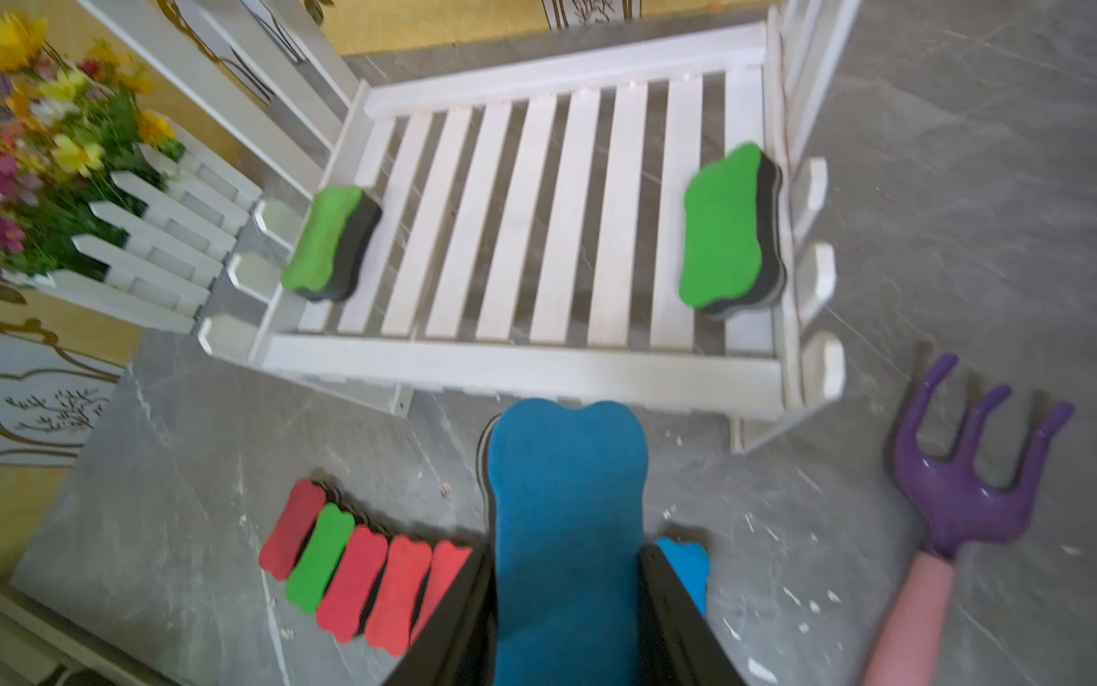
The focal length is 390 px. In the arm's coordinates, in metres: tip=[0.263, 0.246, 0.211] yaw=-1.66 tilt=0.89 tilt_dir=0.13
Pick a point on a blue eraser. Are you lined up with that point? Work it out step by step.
Blue eraser: pixel (567, 535)
Going straight down, the gripper lands at: (562, 565)
Error right in the image: about 0.003 m
Error up in the image: about 0.006 m
Image right, in the arm's axes = (cos(yaw), sin(yaw)) = (cos(-1.66), sin(-1.66)) = (-0.089, -0.996)
Image up, in the arm's axes = (-sin(yaw), cos(yaw)) = (0.996, -0.089)
Move = error right * image right + error up * image up = 0.003 * (-0.089, -0.996) + 0.006 * (0.996, -0.089) = (0.006, -0.004) m
Target = tip + move = (0.263, 0.246) + (0.006, -0.004) = (0.269, 0.242) m
Length of the move = sqrt(0.006^2 + (-0.004)^2) = 0.007 m
Lined up (within 0.02 m)? 0.007 < 0.02, so yes
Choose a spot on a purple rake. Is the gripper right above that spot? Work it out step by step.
Purple rake: pixel (968, 477)
Going straight down, the gripper lands at: (562, 565)
Error right in the image: about 0.208 m
Error up in the image: about 0.035 m
Image right, in the arm's axes = (cos(yaw), sin(yaw)) = (cos(-1.66), sin(-1.66)) = (-0.089, -0.996)
Image up, in the arm's axes = (-sin(yaw), cos(yaw)) = (0.996, -0.089)
Move = error right * image right + error up * image up = 0.208 * (-0.089, -0.996) + 0.035 * (0.996, -0.089) = (0.016, -0.210) m
Target = tip + move = (0.263, 0.246) + (0.016, -0.210) = (0.279, 0.036) m
Length of the move = sqrt(0.016^2 + (-0.210)^2) = 0.211 m
Lined up (within 0.02 m)? 0.211 >= 0.02, so no
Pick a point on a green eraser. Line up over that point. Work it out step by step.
Green eraser: pixel (328, 240)
Going straight down, the gripper lands at: (562, 565)
Error right in the image: about -0.160 m
Error up in the image: about 0.154 m
Image right, in the arm's axes = (cos(yaw), sin(yaw)) = (cos(-1.66), sin(-1.66)) = (-0.089, -0.996)
Image up, in the arm's axes = (-sin(yaw), cos(yaw)) = (0.996, -0.089)
Move = error right * image right + error up * image up = -0.160 * (-0.089, -0.996) + 0.154 * (0.996, -0.089) = (0.168, 0.146) m
Target = tip + move = (0.263, 0.246) + (0.168, 0.146) = (0.431, 0.392) m
Length of the move = sqrt(0.168^2 + 0.146^2) = 0.223 m
Lined up to begin with (within 0.02 m)? 0.223 >= 0.02, so no
